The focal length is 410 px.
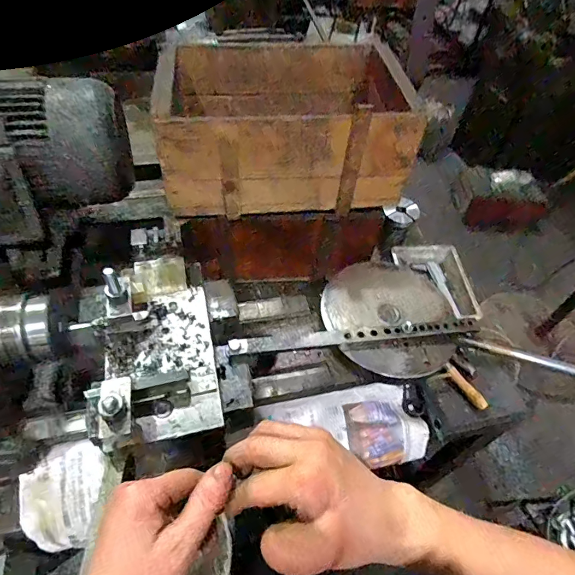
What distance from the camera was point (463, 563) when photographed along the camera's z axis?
27.6 centimetres

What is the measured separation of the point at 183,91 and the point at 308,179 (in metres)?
0.28

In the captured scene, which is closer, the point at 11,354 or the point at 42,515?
the point at 11,354

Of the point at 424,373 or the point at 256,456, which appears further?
the point at 424,373

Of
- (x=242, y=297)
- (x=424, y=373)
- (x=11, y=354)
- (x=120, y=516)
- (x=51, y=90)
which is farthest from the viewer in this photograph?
(x=242, y=297)

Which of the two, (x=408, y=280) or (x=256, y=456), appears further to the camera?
(x=408, y=280)

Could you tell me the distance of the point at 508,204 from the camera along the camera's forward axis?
6.492 ft

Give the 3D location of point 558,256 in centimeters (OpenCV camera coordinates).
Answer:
(116.0, -13.2, 177.4)

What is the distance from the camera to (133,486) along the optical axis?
0.27 metres

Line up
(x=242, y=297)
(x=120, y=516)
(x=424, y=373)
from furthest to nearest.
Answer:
1. (x=242, y=297)
2. (x=424, y=373)
3. (x=120, y=516)

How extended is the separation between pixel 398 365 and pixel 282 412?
178 mm

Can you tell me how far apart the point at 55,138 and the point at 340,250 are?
0.47 m

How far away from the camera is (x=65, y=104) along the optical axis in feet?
1.95

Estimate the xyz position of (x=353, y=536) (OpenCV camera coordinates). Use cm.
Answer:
(4.2, 15.6, 26.0)

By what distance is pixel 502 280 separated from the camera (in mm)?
1953

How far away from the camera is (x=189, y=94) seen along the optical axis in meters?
0.70

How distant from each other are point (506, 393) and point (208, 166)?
58.8 centimetres

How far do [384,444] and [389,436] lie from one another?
1.3 cm

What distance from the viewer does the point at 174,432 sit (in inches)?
15.80

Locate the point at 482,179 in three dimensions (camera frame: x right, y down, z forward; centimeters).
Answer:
(95.7, -52.9, 203.0)

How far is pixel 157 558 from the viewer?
244mm

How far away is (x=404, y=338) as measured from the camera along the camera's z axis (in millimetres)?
549

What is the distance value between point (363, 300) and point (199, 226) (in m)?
0.28
